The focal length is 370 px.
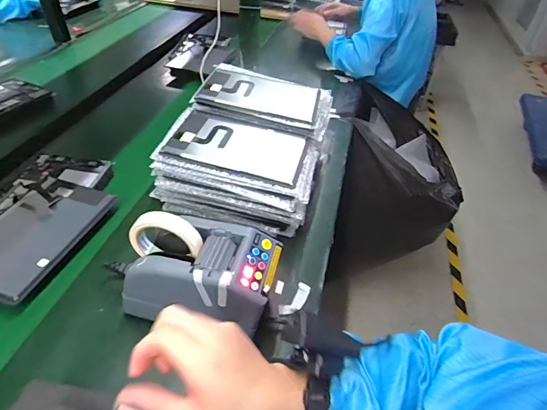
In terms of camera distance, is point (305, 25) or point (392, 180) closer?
point (392, 180)

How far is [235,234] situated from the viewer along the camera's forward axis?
530 millimetres

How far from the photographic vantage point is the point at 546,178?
1931 mm

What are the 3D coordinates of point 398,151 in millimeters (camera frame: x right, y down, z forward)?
(421, -181, 1244)

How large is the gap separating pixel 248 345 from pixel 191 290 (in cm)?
18.3

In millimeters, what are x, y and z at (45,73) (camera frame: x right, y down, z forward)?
(-743, -429, 1212)

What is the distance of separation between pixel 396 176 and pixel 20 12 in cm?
161.0

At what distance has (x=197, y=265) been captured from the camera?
1.599 feet

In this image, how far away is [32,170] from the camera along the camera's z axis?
30.11 inches

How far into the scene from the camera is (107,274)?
1.993 ft

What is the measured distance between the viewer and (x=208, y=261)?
496 mm

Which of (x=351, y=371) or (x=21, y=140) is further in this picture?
(x=21, y=140)

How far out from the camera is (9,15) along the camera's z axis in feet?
4.940

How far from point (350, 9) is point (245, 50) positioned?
56.4 centimetres

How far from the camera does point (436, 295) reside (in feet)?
4.766

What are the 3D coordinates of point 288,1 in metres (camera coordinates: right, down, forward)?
(0.072, -0.958, 1.735)

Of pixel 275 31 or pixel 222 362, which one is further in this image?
pixel 275 31

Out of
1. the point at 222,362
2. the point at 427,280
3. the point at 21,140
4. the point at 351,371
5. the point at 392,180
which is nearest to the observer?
the point at 222,362

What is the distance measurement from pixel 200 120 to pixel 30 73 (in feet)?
2.659

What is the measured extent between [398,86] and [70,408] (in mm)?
1390

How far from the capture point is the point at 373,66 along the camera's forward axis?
1.253 meters

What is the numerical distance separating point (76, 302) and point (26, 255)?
0.123 metres

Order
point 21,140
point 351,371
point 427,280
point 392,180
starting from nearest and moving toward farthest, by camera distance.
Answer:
point 351,371
point 21,140
point 392,180
point 427,280
